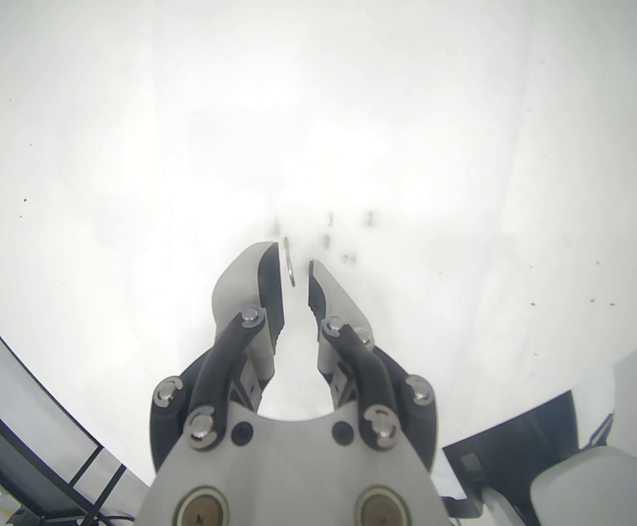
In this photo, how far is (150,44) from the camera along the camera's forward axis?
122mm

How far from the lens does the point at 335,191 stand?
14.2 centimetres

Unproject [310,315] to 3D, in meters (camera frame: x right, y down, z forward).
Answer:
(0.006, 0.035, 0.167)

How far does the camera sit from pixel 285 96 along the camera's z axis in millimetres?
128

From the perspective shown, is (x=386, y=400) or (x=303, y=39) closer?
(x=386, y=400)

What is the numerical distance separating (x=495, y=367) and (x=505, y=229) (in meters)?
0.11

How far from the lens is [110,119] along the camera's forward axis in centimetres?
13.5

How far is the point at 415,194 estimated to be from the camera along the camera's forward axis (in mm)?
141

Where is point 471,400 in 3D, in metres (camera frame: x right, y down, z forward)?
(0.137, 0.109, 0.184)

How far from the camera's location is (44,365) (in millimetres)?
194

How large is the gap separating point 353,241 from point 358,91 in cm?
8.3

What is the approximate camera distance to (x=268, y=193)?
0.14 metres

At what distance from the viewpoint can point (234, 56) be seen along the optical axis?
0.12m

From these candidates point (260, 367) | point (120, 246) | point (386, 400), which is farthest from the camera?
point (120, 246)

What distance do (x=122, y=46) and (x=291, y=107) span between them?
0.10m

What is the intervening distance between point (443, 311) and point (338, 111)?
0.14m

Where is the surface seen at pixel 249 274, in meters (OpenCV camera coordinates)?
(-0.024, 0.004, 0.110)

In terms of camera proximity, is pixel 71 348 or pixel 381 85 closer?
pixel 381 85

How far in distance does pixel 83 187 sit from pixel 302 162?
0.469 ft

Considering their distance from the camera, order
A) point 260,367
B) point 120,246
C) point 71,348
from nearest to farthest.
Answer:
point 260,367 → point 120,246 → point 71,348

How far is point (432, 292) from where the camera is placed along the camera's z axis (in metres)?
0.16

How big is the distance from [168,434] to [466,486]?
85.5 centimetres

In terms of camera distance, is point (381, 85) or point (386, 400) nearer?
point (386, 400)
